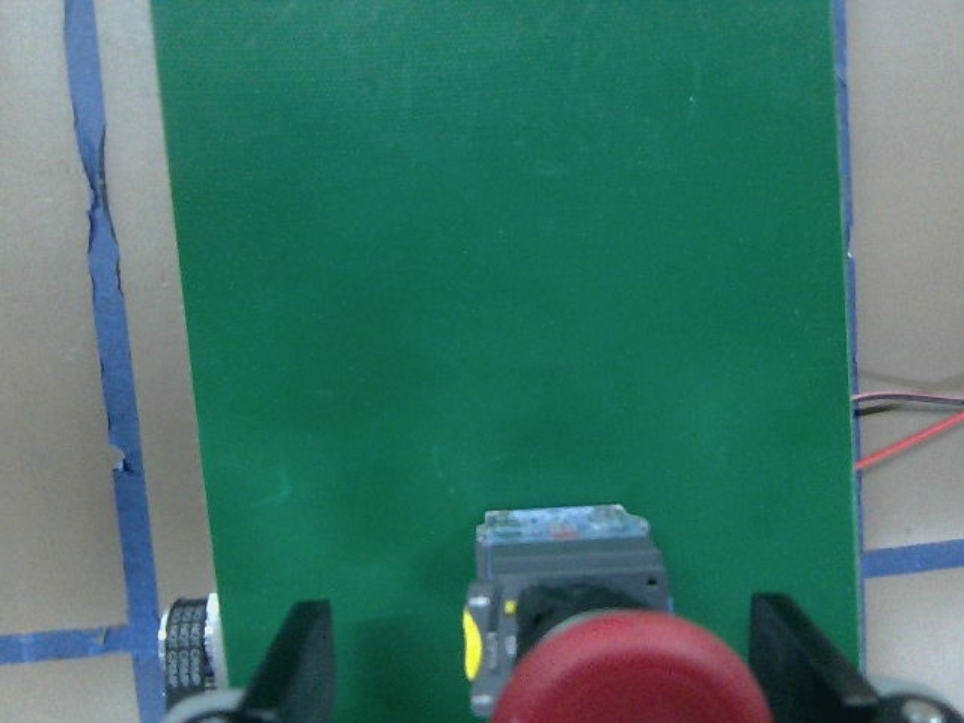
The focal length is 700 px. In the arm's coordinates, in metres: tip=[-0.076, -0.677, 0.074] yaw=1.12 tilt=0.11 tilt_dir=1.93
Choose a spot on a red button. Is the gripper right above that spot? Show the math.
Red button: pixel (631, 683)
Where the gripper would land: (536, 613)
Error right in the image ≈ 0.009 m
Error up in the image ≈ 0.007 m, after correcting for the viewing angle (in raw pixels, the point is below the landing spot)
Image right, in the arm's axes = (cos(yaw), sin(yaw)) = (cos(1.12), sin(1.12)) = (0.436, 0.900)
Image up, in the arm's axes = (-sin(yaw), cos(yaw)) = (-0.900, 0.436)
Move = error right * image right + error up * image up = 0.009 * (0.436, 0.900) + 0.007 * (-0.900, 0.436) = (-0.002, 0.011) m
New position = tip + move = (-0.076, -0.677) + (-0.002, 0.011) = (-0.078, -0.666) m
Length of the move = sqrt((-0.002)^2 + 0.011^2) = 0.011 m
Lined up (within 0.02 m)? 0.011 < 0.02, so yes
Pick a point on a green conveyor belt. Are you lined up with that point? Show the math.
Green conveyor belt: pixel (497, 302)
Where the gripper would land: (536, 613)
Error right in the image ≈ -0.007 m
Error up in the image ≈ 0.071 m
Image right, in the arm's axes = (cos(yaw), sin(yaw)) = (cos(1.12), sin(1.12)) = (0.436, 0.900)
Image up, in the arm's axes = (-sin(yaw), cos(yaw)) = (-0.900, 0.436)
Move = error right * image right + error up * image up = -0.007 * (0.436, 0.900) + 0.071 * (-0.900, 0.436) = (-0.067, 0.025) m
New position = tip + move = (-0.076, -0.677) + (-0.067, 0.025) = (-0.143, -0.652) m
Length of the move = sqrt((-0.067)^2 + 0.025^2) = 0.072 m
Lined up (within 0.02 m)? 0.072 >= 0.02, so no
